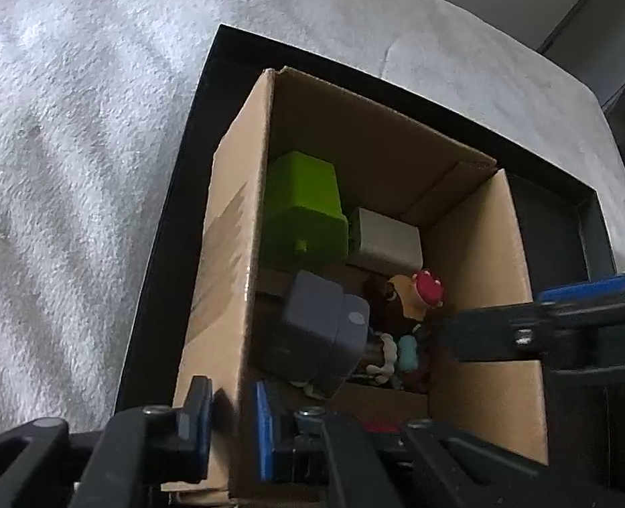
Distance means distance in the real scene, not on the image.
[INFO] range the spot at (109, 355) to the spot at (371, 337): 14.0 centimetres
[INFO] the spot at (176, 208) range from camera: 27.8 centimetres
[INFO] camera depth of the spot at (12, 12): 32.7 centimetres
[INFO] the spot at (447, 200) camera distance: 30.7 centimetres
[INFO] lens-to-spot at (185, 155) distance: 30.2 centimetres
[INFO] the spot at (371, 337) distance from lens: 27.2 centimetres
